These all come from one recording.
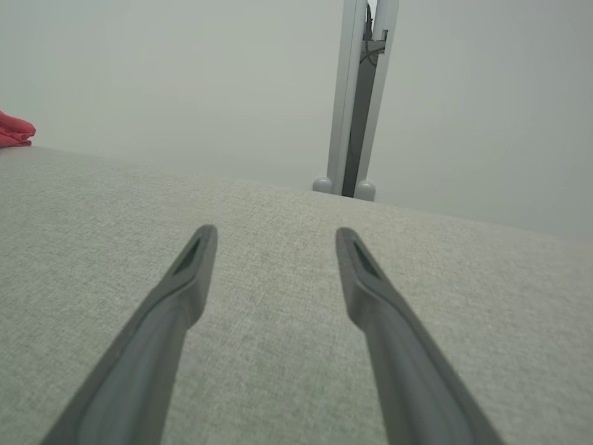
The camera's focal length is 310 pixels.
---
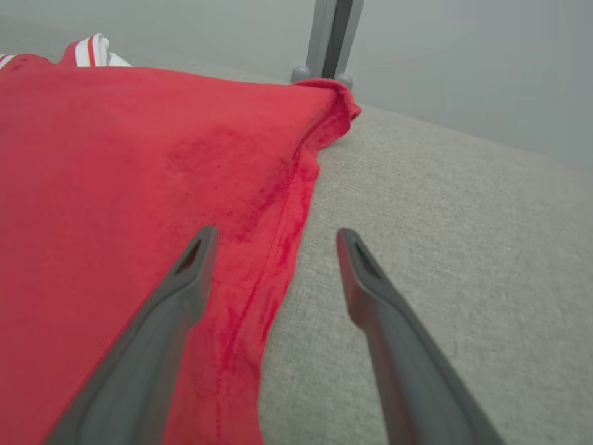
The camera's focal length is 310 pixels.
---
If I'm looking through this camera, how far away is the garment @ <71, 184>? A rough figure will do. 141mm
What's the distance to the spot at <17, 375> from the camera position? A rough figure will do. 99mm
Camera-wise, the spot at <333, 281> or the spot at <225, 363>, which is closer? the spot at <225, 363>
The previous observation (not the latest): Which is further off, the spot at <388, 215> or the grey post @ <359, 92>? the grey post @ <359, 92>
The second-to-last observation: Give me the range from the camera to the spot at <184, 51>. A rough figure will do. 581mm
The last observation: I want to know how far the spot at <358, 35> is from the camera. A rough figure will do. 552mm
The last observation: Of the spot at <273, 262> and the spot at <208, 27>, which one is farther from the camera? the spot at <208, 27>
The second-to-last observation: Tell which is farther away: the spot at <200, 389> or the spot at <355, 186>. the spot at <355, 186>
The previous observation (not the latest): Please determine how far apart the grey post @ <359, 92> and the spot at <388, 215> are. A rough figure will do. 377mm
